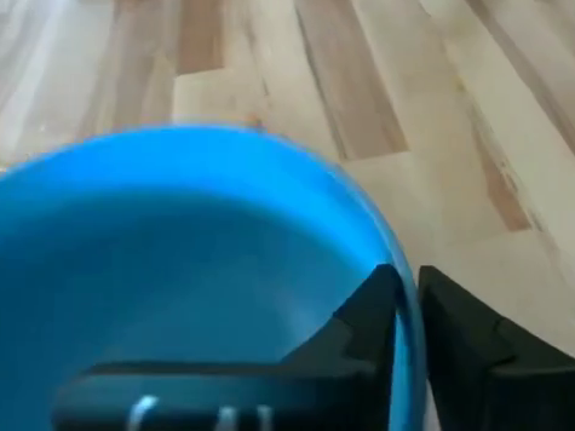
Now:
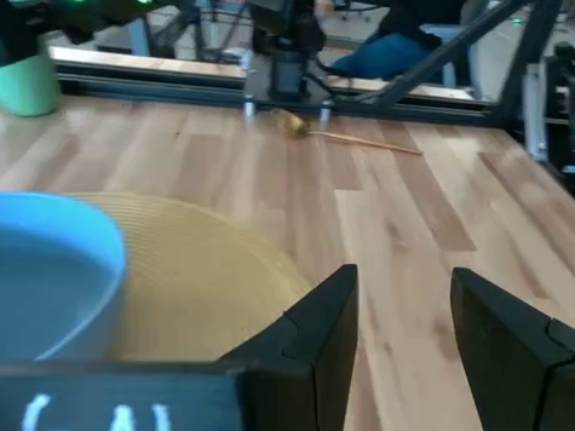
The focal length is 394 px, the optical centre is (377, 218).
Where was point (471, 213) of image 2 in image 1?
[408, 73]
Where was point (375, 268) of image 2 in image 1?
hidden
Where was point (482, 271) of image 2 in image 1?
[408, 189]
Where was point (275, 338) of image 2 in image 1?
on the gripper
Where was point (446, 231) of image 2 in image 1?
[354, 118]
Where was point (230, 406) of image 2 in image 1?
on the gripper
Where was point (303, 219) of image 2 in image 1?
hidden
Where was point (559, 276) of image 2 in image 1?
[556, 174]
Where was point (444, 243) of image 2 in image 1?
[348, 143]
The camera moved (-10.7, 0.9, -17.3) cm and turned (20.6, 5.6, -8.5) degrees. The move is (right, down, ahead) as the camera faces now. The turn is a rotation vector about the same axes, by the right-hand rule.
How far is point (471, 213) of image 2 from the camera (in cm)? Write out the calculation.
Same point in image 1: (408, 73)
Lens distortion: small
Corrected for the turn = (408, 73) rotated by (-20.6, -5.6, 8.5) degrees = (378, 224)
Shift in x = 378 − 471 = -93 px
Pixels from centre = 378 − 377 = 1 px
Depth = (focal length × move right − pixels from centre × move ahead) ÷ shift = (394 × (-10.7) − 1 × (-17.3)) ÷ (-93) = (-4215.8 − (-17.3)) ÷ (-93) = -4198.5 ÷ (-93) = 45.1 cm
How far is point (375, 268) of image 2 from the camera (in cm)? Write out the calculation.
Same point in image 1: hidden, so can't triangulate
Depth by eye ≈ 35.3 cm
